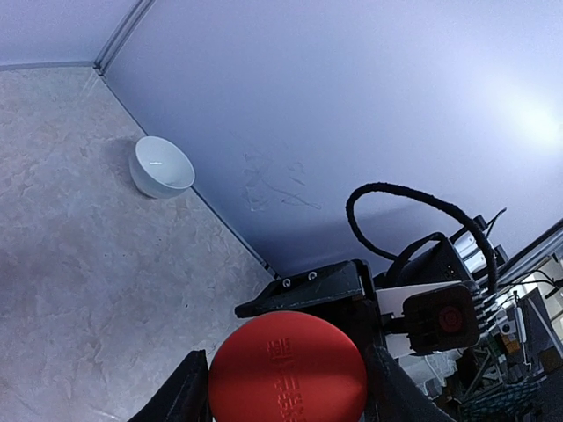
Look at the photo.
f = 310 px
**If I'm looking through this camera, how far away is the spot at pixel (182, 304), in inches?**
About 16.7 inches.

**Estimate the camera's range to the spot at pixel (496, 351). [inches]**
The spot at pixel (496, 351) sits about 112.2 inches away.

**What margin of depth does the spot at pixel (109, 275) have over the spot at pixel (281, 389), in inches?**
About 10.9 inches.

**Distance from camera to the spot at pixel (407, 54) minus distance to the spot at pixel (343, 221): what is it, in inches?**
Close to -6.1 inches.

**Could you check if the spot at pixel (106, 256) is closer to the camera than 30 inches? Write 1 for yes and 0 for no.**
1

